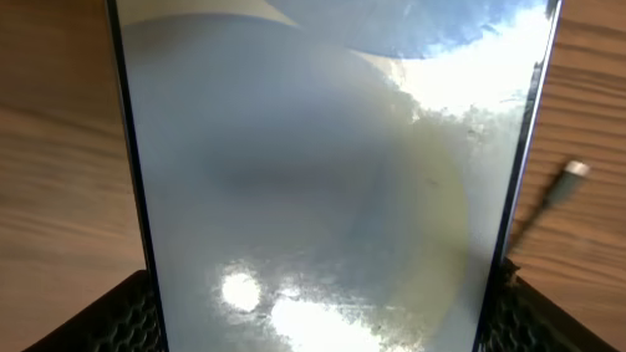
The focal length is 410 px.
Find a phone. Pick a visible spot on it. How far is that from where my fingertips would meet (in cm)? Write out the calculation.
Where the fingertips would meet: at (300, 293), depth ~ 9.5 cm
Phone: at (332, 49), depth ~ 6.9 cm
Forward = object depth - fingertip depth = 6.9 - 9.5 = -2.6 cm
Right of the fingertips ~ 0.6 cm
Down from the fingertips ~ -5.1 cm
Straight-line distance = sqrt(forward**2 + right**2 + down**2) = sqrt((-2.6)**2 + 0.6**2 + (-5.1)**2) = 5.8 cm
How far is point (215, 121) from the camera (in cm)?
7.4
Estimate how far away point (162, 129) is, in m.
0.075
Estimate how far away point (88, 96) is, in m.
0.157
